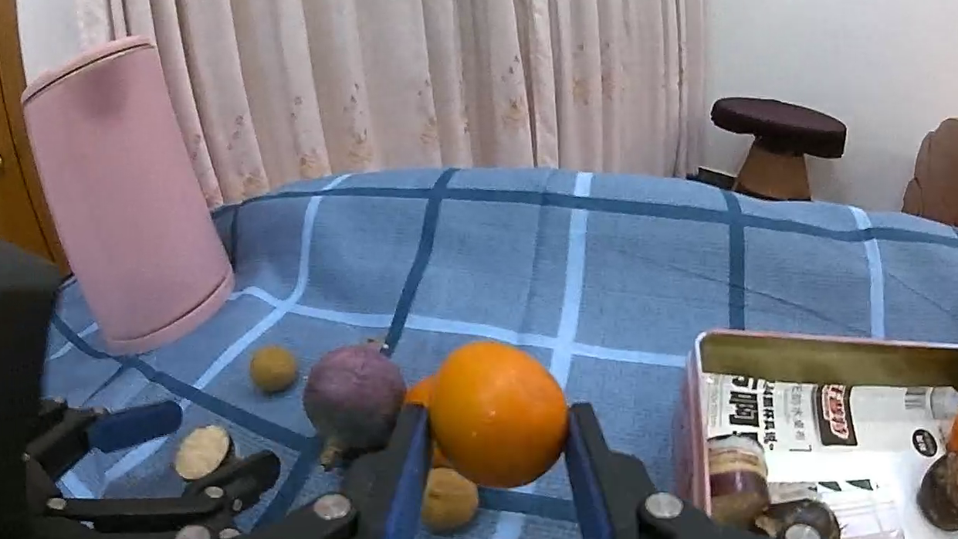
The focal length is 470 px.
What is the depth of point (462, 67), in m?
1.22
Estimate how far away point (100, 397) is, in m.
0.25
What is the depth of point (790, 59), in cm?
179.3
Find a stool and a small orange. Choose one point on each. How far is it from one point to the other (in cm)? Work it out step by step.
Stool: at (788, 133), depth ~ 152.6 cm
Small orange: at (497, 405), depth ~ 10.6 cm
Gap across the image ~ 134.9 cm
Depth gap = 152.6 - 10.6 = 142.0 cm
Distance = sqrt(gap across the image**2 + depth gap**2) = sqrt(134.9**2 + 142.0**2) = 195.9 cm
